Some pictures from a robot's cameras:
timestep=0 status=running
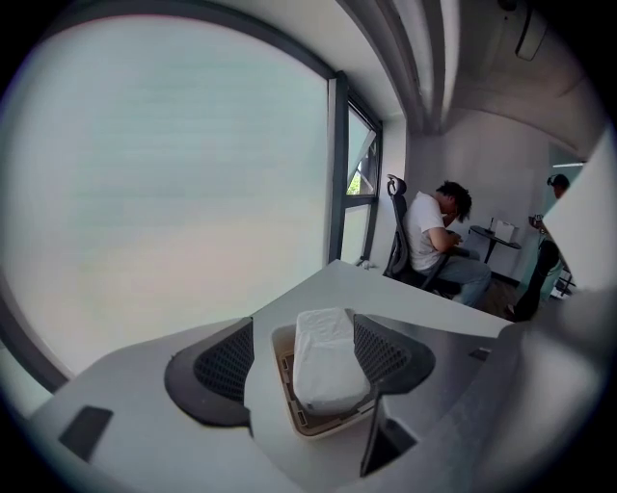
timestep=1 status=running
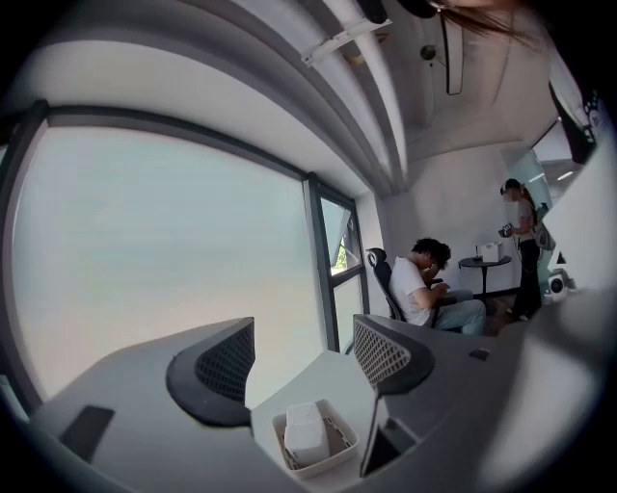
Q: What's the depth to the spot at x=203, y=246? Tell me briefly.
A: 20.4 in, roughly.
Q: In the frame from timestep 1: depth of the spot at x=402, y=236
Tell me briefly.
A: The depth is 84.6 in.
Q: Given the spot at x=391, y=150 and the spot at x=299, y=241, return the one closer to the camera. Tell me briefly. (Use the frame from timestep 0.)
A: That would be the spot at x=299, y=241.
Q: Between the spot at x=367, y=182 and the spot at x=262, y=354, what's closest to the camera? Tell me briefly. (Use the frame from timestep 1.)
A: Closer: the spot at x=262, y=354
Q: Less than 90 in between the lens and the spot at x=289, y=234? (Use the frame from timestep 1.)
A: Yes
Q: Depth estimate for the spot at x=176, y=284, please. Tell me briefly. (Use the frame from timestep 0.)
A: Roughly 15.1 in from the viewpoint.
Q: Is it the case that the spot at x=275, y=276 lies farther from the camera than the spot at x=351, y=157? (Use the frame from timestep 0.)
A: No
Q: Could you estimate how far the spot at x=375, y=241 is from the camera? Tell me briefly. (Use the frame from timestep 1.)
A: I'd say 63.2 in.
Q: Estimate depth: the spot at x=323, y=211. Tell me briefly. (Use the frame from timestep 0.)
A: It's 36.5 in away.
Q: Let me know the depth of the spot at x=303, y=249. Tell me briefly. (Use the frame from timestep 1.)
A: 39.9 in.
